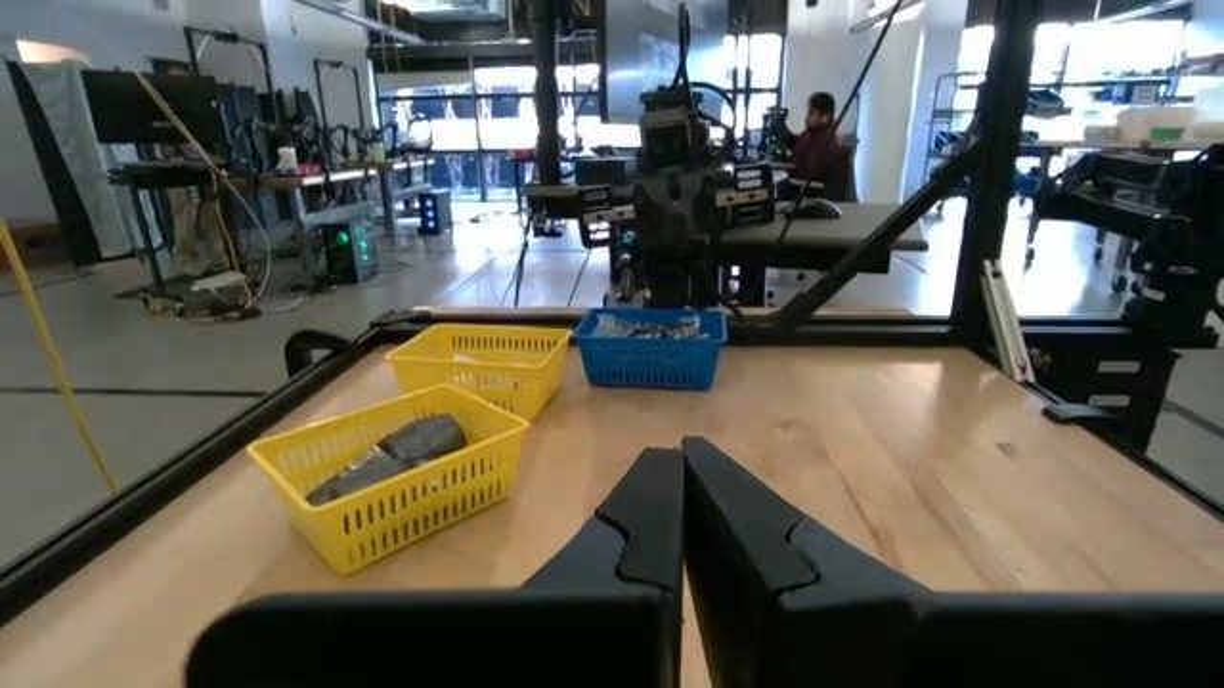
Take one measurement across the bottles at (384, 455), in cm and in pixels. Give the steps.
Physical span ≈ 9.4 cm
Edge pixels: (330, 477), (460, 425)
Span in the image = √((460 − 330)² + (477 − 425)²) = 140 px
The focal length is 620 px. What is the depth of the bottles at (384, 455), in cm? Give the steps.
Distance from the camera = focal length × physical span / span in the image = 620 × 9.4 / 140 = 41.6 cm
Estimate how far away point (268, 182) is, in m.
3.48
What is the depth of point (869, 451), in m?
0.51
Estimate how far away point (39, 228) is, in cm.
366.7
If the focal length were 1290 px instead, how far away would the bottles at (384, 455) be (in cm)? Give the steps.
Distance from the camera = focal length × physical span / span in the image = 1290 × 9.4 / 140 = 86.6 cm
